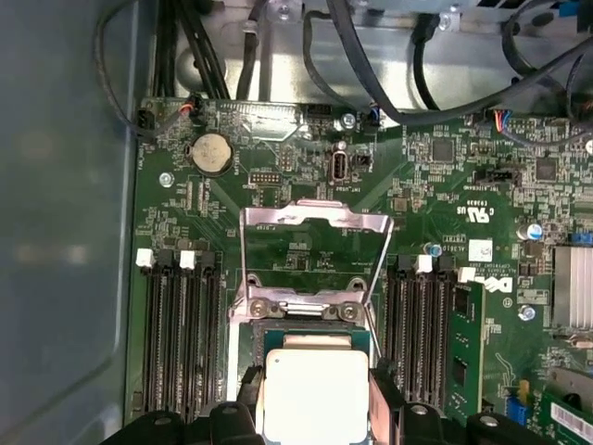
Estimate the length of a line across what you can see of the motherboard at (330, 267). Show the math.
Actual size: about 22.5 cm
Edge pixels: (136, 258), (581, 280)
Size in the image = sqrt((581 - 136)^2 + (280 - 258)^2) = 446 px
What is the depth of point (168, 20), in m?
0.208
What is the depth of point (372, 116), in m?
0.180
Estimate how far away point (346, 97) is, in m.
0.211
